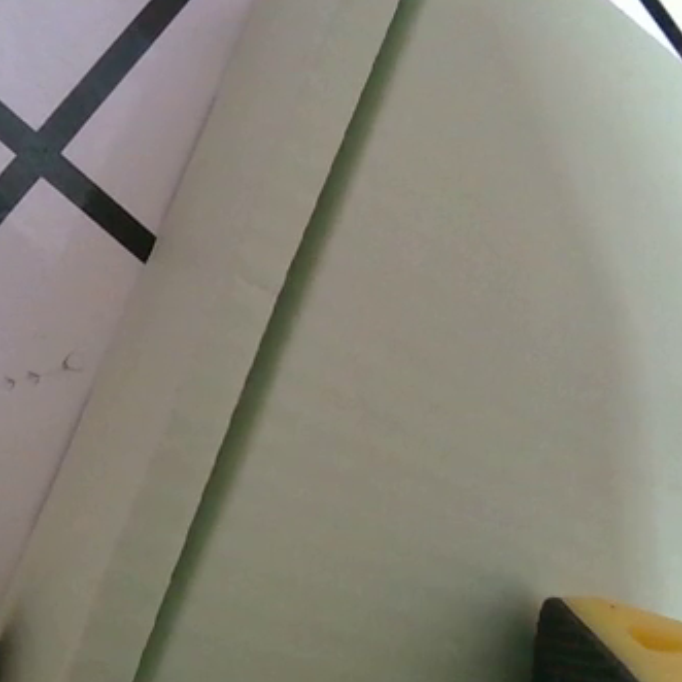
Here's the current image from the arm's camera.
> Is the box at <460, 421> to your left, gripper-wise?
No.
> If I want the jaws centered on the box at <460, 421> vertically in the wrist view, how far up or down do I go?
Up 0.9 inches.
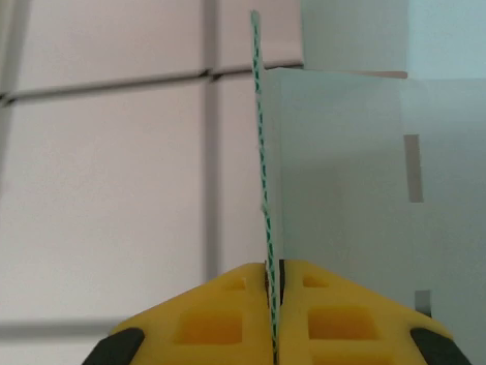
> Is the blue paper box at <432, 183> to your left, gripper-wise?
No.
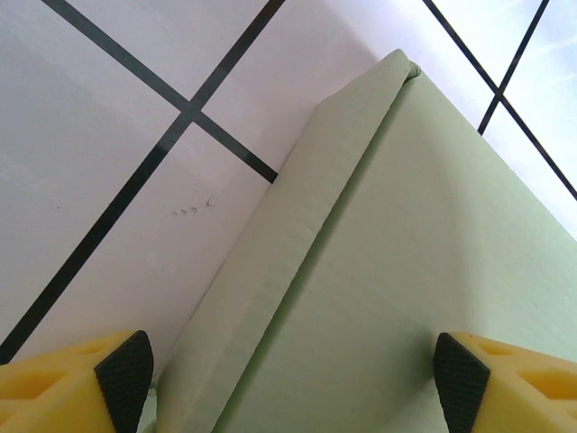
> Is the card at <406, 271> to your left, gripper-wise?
No.
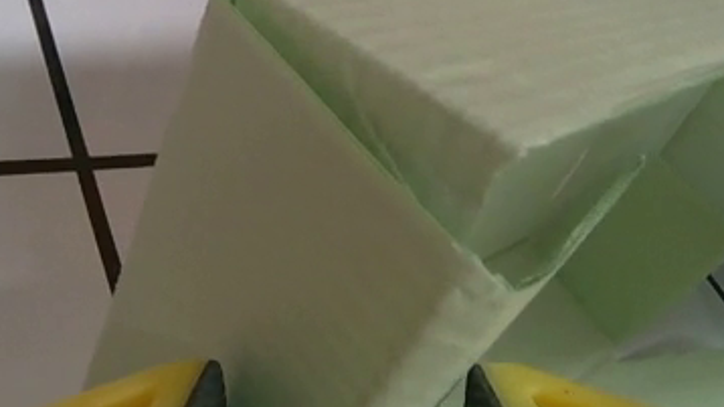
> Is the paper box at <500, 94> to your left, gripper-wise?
No.
